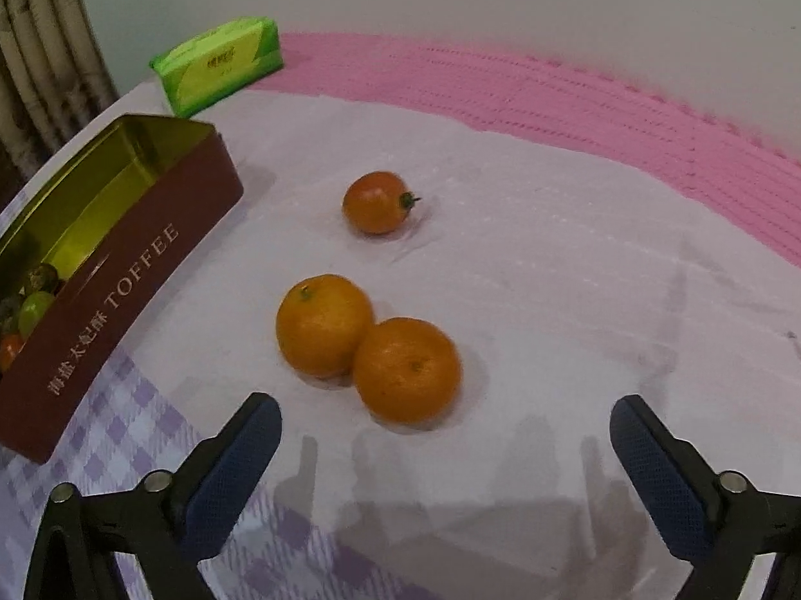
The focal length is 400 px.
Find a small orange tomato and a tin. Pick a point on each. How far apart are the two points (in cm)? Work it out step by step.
Small orange tomato: at (376, 201), depth ≈ 18.8 cm
Tin: at (141, 258), depth ≈ 17.2 cm
Difference in the image plane ≈ 13.6 cm
Depth difference = 18.8 - 17.2 = 1.6 cm
Total distance = sqrt(difference in the image plane^2 + depth difference^2) = sqrt(13.6^2 + 1.6^2) = 13.7 cm
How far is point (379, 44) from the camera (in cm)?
37.4
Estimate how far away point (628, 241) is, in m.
0.194
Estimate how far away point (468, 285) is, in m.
0.184
